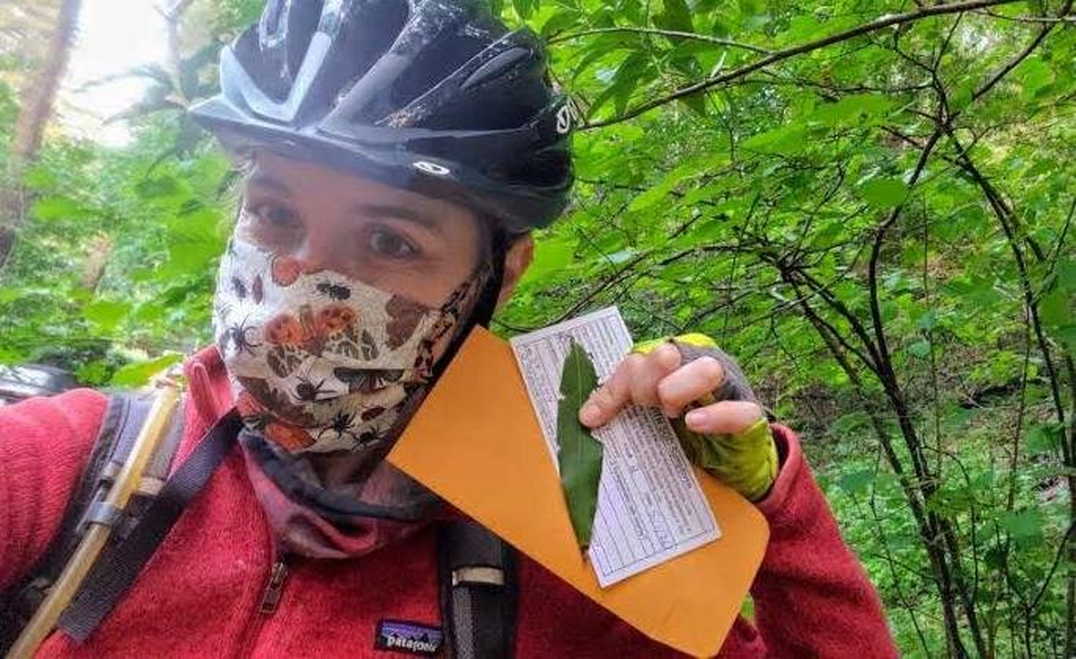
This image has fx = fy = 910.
Query: What's the overall length of the white paper form? In mm, please. Return JSON.
Result: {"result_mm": 141}
Query: The white paper form width? In mm, please. Return JSON.
Result: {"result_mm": 66}
